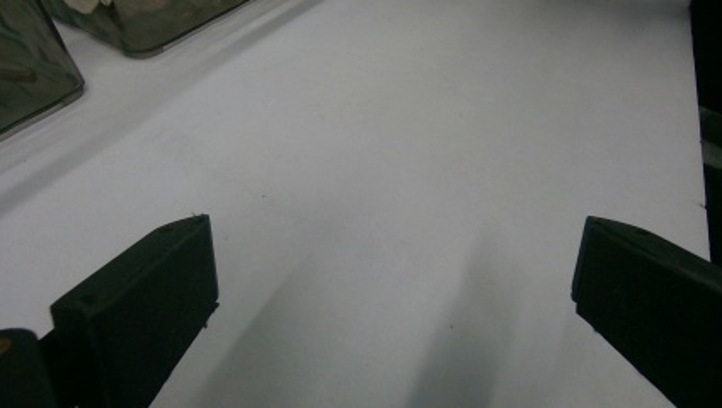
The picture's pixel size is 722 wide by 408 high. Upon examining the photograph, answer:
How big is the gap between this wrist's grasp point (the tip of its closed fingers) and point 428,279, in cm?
2.7

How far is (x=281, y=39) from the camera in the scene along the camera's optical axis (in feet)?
0.668

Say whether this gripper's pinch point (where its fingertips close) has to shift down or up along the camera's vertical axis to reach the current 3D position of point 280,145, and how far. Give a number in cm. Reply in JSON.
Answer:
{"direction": "up", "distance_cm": 3.2}

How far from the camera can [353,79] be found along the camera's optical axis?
190 millimetres

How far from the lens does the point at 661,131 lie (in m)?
0.197

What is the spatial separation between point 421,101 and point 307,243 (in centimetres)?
10.0

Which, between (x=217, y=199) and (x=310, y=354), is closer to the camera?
(x=310, y=354)

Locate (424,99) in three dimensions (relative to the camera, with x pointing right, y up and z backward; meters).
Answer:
(0.032, 0.053, -0.188)

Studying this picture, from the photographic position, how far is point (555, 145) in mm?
180

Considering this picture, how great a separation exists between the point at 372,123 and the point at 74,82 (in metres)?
0.129

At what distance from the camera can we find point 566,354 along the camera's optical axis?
0.388ft

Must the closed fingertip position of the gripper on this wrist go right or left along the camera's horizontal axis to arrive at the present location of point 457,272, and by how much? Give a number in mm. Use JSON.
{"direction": "right", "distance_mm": 24}

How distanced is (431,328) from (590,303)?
51 millimetres

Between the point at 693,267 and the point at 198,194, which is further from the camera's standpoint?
the point at 198,194

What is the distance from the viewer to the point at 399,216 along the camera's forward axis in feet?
0.468

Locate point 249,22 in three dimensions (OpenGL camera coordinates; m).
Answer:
(-0.064, 0.103, -0.209)

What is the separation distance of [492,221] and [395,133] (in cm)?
5.9

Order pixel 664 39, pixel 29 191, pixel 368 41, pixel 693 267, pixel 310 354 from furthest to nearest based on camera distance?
pixel 664 39
pixel 368 41
pixel 29 191
pixel 310 354
pixel 693 267

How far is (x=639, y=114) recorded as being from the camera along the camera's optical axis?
0.670 feet

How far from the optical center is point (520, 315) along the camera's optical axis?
0.124 m

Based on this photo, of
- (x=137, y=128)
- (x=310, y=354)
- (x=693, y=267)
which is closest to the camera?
(x=693, y=267)

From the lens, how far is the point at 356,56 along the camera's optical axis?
0.667 ft

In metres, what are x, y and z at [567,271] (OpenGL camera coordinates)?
(0.077, -0.025, -0.137)

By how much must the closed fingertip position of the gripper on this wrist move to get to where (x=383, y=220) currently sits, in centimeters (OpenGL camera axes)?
(-0.1, 0.1, -2.7)

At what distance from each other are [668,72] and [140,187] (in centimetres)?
30.7

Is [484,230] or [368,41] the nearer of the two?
[484,230]

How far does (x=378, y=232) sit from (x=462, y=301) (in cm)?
3.8
